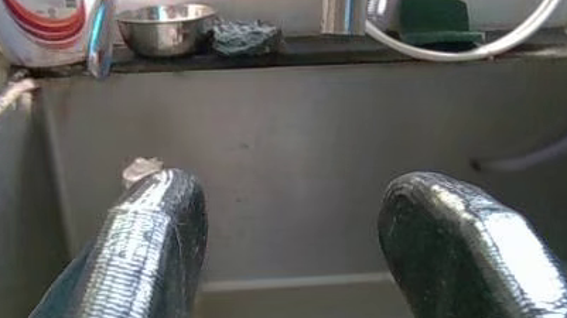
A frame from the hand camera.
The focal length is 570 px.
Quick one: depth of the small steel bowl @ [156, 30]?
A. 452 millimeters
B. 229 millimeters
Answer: A
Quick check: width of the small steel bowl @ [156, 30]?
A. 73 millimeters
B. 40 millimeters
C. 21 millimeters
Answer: A
